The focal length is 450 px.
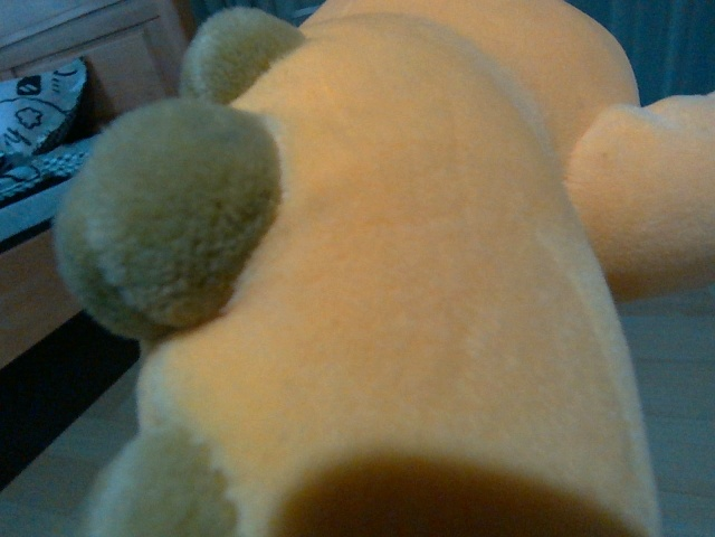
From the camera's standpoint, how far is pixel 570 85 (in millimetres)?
105

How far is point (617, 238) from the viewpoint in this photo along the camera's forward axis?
99 millimetres

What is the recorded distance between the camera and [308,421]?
5.0 cm

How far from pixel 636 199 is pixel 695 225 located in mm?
13

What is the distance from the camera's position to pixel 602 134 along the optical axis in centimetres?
10.1

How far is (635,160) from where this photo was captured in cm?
9.7

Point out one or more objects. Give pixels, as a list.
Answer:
- plush [425, 280]

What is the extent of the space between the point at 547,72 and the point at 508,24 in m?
0.015

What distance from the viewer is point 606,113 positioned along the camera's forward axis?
105 mm

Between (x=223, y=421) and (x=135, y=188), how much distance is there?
0.028 metres

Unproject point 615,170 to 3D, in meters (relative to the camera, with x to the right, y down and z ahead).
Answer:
(0.057, -0.023, 0.098)

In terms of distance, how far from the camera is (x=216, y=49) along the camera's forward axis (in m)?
0.074

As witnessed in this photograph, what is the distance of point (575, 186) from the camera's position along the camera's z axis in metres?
0.101

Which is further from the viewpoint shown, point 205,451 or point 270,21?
point 270,21

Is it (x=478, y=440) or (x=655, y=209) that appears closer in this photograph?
(x=478, y=440)

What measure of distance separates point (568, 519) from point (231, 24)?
8.9 centimetres

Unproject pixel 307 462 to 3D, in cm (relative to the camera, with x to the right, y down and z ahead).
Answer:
(-0.6, 2.1, 4.9)
